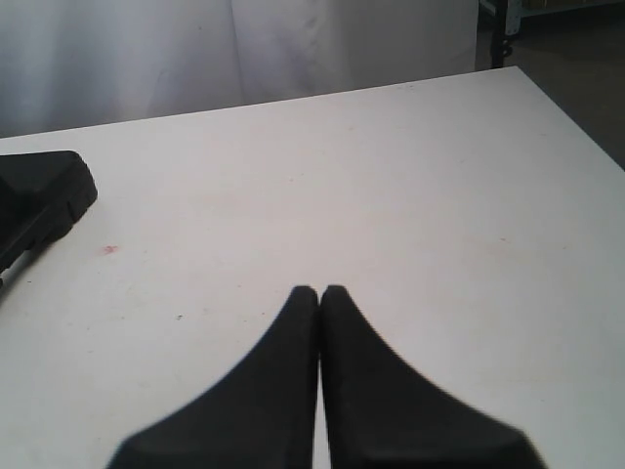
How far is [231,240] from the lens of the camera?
0.44m

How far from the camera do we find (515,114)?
1.847 feet

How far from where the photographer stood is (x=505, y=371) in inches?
11.69

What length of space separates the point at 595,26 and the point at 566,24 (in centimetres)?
13.8

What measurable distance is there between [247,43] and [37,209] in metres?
0.45

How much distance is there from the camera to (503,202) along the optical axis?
432 mm

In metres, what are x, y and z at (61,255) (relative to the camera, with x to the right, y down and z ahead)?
(-0.233, 0.038, 0.452)

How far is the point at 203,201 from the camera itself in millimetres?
496

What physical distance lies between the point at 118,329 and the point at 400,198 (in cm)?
26.8

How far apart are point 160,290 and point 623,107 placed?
198.8 cm

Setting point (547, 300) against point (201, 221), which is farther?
point (201, 221)

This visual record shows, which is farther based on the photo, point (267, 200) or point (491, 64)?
point (491, 64)

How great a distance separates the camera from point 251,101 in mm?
820

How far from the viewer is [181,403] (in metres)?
0.31

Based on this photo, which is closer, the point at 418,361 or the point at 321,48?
the point at 418,361

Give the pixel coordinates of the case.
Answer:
(44, 187)

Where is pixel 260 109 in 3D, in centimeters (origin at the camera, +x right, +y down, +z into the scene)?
(-7.1, -14.6, 66.9)

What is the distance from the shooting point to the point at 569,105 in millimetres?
1902
